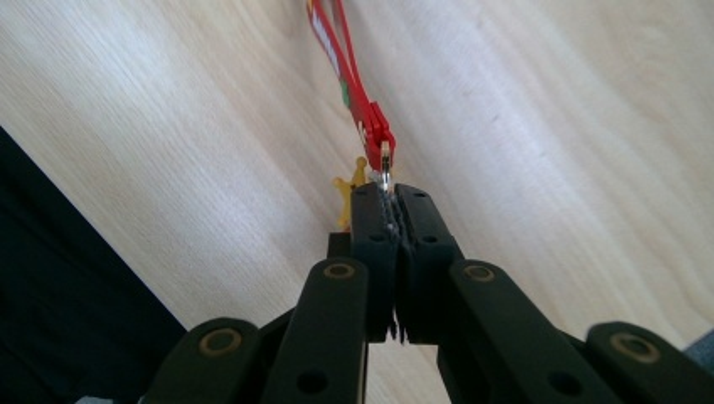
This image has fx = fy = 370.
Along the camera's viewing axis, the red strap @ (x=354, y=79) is 17 centimetres out.
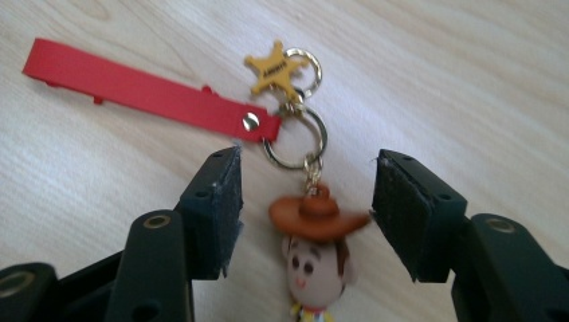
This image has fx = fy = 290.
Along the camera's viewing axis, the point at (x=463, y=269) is 7 centimetres out.
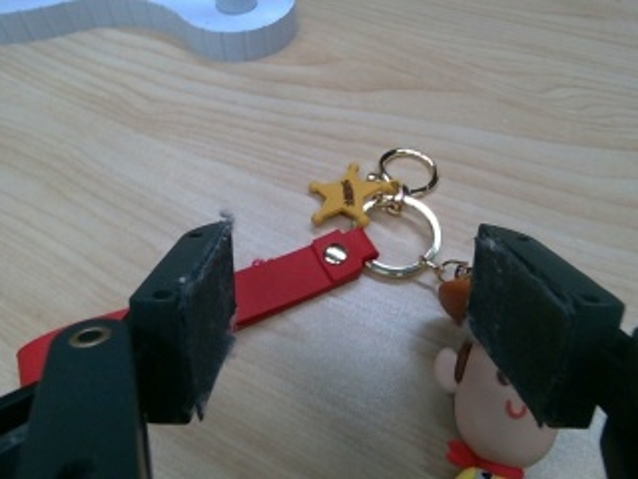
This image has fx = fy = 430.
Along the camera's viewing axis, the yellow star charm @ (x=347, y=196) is 15 centimetres out.
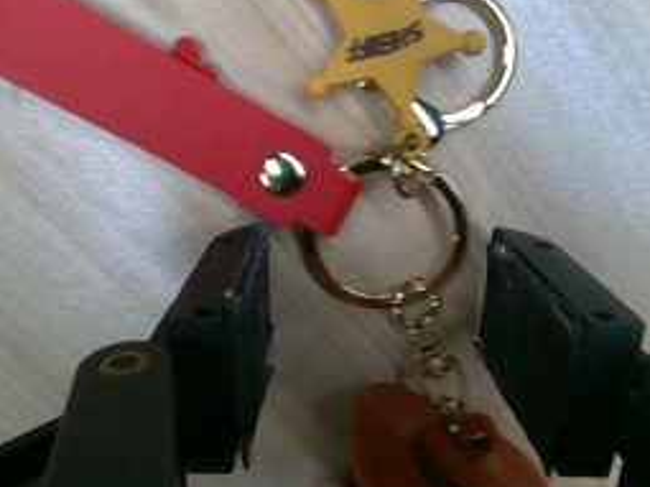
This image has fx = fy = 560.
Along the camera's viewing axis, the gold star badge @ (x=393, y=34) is 9 centimetres out.
